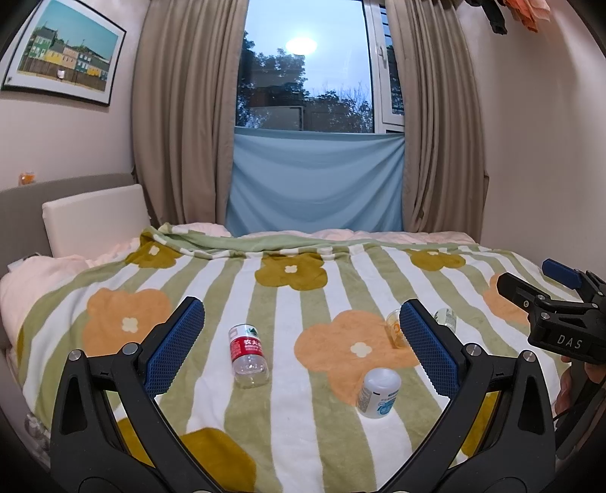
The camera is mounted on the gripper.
**How much larger is the depth of point <325, 284> than that of the red label at <248, 355>?**
Point <325, 284> is 349 mm farther back.

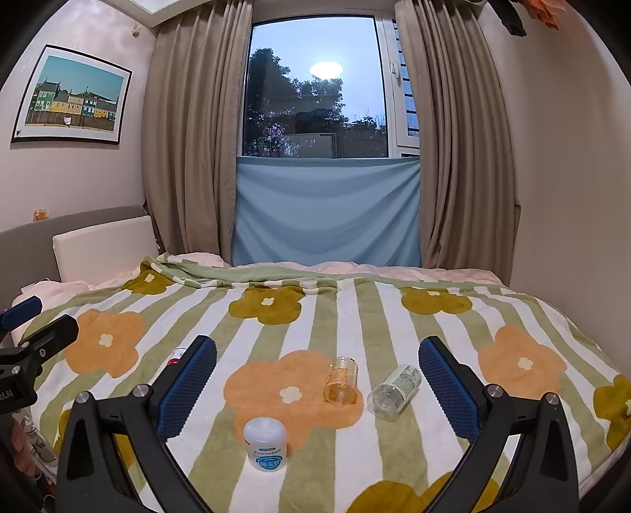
**How much larger is the depth of the bed at <513, 316> than that of the white jar at <265, 444>?**
The bed at <513, 316> is 276 mm farther back.

